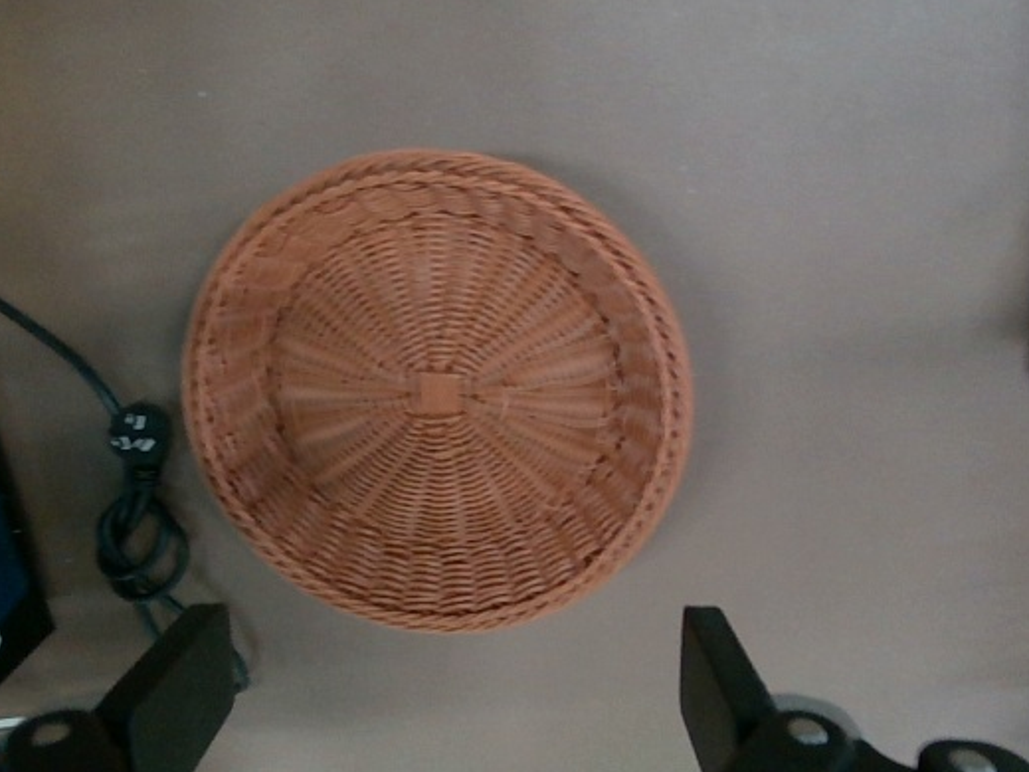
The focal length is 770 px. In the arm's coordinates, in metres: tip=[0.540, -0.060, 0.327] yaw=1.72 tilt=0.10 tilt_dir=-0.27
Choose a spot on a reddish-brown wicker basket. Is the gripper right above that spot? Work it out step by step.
Reddish-brown wicker basket: at (436, 392)
Going straight down, the gripper lands at: (518, 324)
Gap right in the picture: about -0.051 m
Gap up in the picture: about -0.042 m
Picture right, in the arm's axes = (cos(yaw), sin(yaw)) = (cos(1.72), sin(1.72)) = (-0.149, 0.989)
Picture up, in the arm's axes = (-sin(yaw), cos(yaw)) = (-0.989, -0.149)
Move = gap right * picture right + gap up * picture up = -0.051 * (-0.149, 0.989) + (-0.042) * (-0.989, -0.149) = (0.049, -0.044) m
New position = tip + move = (0.540, -0.060) + (0.049, -0.044) = (0.589, -0.104) m
Length of the move = sqrt(0.049^2 + (-0.044)^2) = 0.066 m
Lined up (within 0.02 m)? 0.066 >= 0.02, so no
